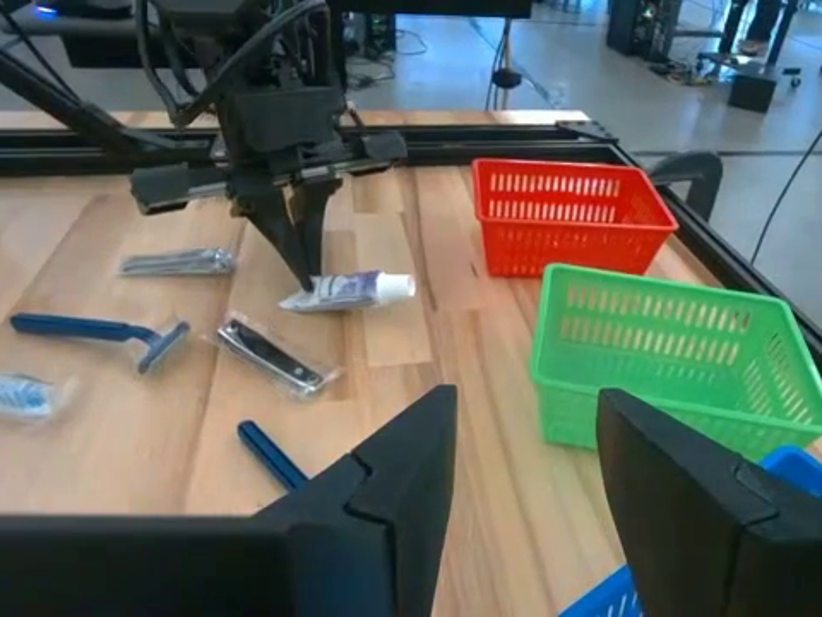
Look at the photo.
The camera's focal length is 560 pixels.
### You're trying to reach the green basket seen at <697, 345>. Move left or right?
right

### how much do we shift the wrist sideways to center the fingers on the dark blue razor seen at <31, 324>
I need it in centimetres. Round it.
left by 30 cm

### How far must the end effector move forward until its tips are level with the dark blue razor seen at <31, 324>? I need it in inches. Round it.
9 in

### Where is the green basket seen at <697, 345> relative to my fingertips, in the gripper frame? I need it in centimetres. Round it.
right by 13 cm; down by 10 cm; forward by 25 cm

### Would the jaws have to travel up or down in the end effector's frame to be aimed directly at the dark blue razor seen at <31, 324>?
down

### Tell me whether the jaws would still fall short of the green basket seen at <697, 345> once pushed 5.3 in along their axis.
yes

